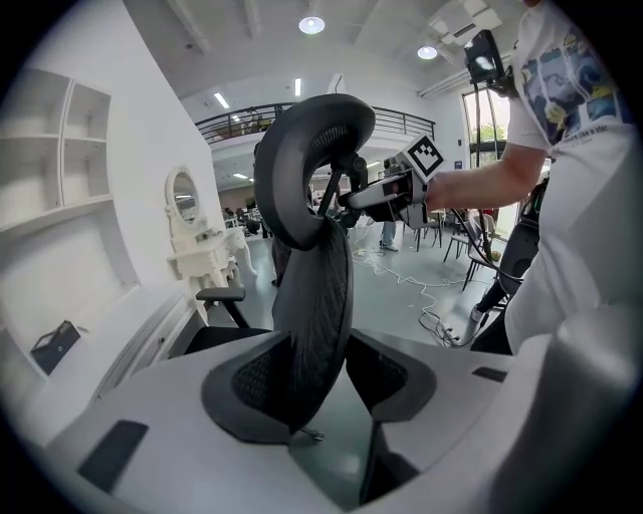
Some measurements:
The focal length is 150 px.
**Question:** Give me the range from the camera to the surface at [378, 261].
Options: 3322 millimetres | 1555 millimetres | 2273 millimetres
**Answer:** 2273 millimetres

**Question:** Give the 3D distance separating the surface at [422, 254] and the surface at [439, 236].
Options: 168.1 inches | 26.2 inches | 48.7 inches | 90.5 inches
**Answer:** 26.2 inches

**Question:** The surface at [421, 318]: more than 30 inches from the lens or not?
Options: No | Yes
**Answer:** Yes

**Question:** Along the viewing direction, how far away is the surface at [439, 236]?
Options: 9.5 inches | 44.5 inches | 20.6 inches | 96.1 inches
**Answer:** 96.1 inches

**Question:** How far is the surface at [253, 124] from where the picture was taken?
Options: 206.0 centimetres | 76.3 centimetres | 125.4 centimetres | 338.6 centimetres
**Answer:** 338.6 centimetres

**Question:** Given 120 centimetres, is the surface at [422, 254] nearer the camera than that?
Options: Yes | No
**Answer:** No

